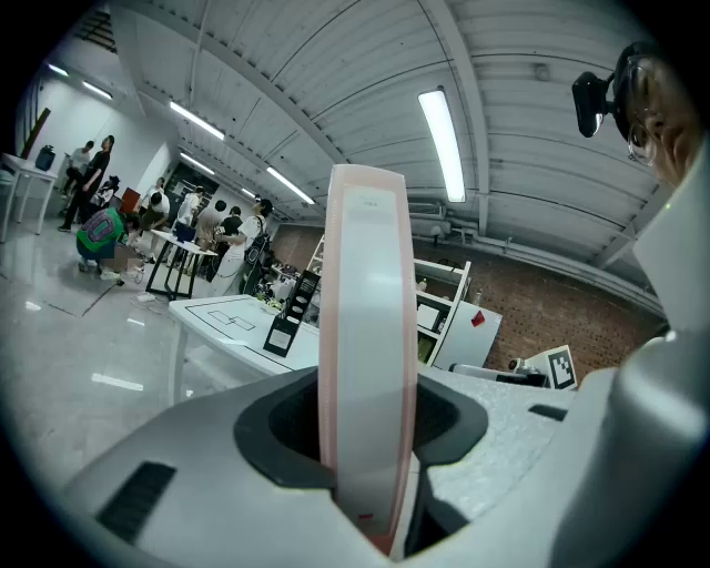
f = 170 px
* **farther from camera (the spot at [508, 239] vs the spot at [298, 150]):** The spot at [298, 150]
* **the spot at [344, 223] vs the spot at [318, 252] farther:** The spot at [318, 252]
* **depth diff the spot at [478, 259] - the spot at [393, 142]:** 0.76 m
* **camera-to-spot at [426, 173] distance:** 2.01 m
